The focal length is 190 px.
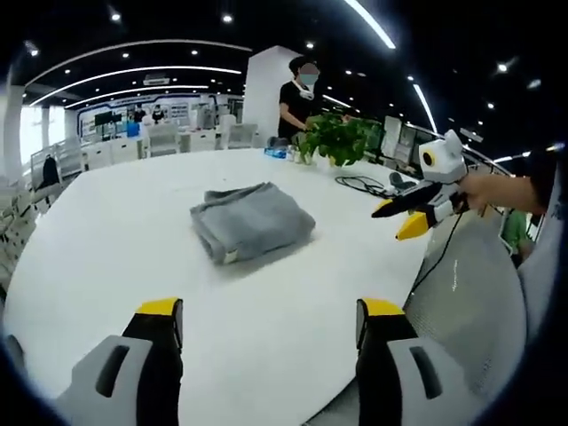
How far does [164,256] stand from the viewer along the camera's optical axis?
0.256 meters

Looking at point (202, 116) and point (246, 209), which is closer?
point (246, 209)

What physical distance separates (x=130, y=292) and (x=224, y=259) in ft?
0.499

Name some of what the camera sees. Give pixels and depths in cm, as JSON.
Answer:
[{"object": "towel", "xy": [251, 229], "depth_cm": 28.6}]

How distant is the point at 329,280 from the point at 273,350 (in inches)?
5.50

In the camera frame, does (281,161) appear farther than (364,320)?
Yes

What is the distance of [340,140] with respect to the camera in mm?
771

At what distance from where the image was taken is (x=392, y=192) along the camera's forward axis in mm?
705

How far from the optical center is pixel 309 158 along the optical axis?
3.171 feet

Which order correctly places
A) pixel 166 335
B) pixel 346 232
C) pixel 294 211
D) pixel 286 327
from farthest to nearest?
pixel 346 232 → pixel 294 211 → pixel 286 327 → pixel 166 335

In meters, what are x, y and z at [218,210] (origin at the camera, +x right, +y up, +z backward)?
(-0.111, 0.009, -0.336)

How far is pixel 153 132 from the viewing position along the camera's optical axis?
2.102m

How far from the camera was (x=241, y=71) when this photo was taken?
13.551ft

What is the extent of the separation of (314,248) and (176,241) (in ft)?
0.819

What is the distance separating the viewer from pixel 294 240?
326 millimetres

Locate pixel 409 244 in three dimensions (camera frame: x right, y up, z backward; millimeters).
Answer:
(329, -73, -386)

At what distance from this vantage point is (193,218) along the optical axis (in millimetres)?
332

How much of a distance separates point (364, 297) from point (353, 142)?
72.9cm
